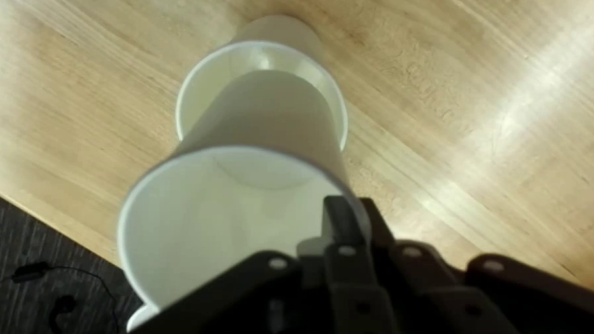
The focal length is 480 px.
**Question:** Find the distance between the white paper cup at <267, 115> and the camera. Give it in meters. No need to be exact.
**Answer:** About 0.17 meters.

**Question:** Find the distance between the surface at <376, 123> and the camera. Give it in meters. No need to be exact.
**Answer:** About 0.31 meters.

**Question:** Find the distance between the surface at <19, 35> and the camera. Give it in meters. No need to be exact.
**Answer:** About 0.30 meters.

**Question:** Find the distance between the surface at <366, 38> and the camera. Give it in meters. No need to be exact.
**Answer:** About 0.28 meters.

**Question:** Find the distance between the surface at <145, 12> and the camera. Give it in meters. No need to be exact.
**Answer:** About 0.28 meters.

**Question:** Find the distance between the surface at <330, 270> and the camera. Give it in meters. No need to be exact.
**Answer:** About 0.12 meters.

